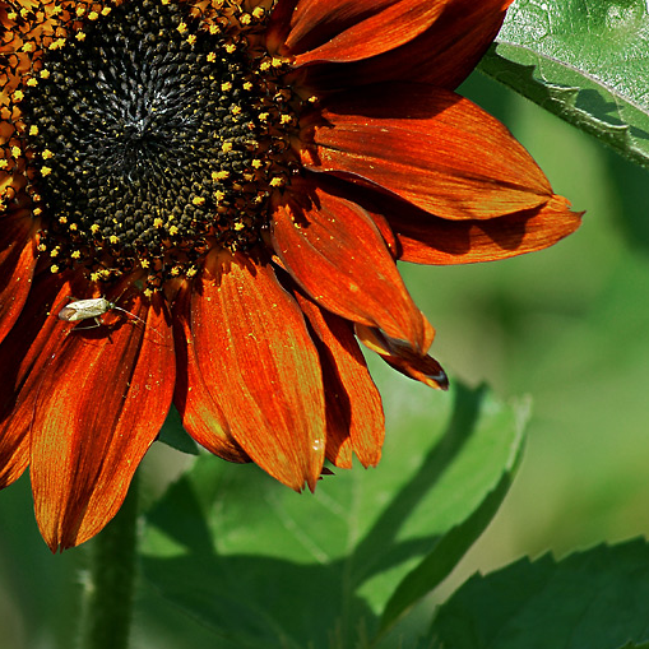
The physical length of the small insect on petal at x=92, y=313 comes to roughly 0.4 in.
